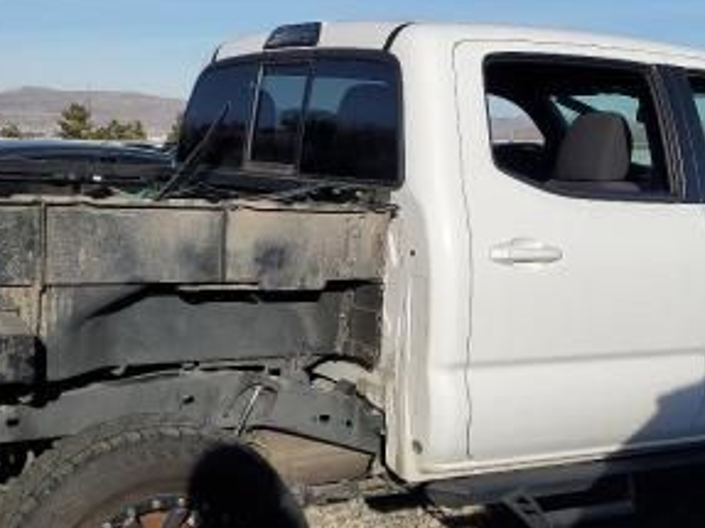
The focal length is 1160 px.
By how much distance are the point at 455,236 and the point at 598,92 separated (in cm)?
122

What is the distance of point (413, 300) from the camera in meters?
3.60

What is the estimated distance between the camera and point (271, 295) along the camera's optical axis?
12.0ft

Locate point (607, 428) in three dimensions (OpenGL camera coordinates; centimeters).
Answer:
(88, -57, -398)

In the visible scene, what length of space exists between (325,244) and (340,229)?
69 millimetres

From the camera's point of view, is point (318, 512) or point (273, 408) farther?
point (318, 512)

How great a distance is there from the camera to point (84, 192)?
489 cm

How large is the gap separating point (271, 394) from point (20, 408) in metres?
0.77

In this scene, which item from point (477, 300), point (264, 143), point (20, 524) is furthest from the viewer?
point (264, 143)

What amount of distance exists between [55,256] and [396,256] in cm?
109

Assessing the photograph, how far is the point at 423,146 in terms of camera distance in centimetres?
365

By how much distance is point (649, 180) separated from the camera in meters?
4.21

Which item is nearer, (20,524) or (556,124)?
(20,524)

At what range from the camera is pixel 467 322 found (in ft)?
11.7

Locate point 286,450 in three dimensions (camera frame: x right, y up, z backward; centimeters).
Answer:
(-22, -63, -387)

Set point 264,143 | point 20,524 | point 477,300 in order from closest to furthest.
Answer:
point 20,524, point 477,300, point 264,143

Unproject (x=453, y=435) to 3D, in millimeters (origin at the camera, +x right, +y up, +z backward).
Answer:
(316, -541, -3619)

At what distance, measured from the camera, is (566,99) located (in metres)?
4.77

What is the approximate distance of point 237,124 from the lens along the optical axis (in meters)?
4.75

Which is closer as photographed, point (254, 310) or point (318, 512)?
point (254, 310)

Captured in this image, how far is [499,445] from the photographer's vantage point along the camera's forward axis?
3749mm

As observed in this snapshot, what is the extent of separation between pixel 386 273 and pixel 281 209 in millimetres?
454

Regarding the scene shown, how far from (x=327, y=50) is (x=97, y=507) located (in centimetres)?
189
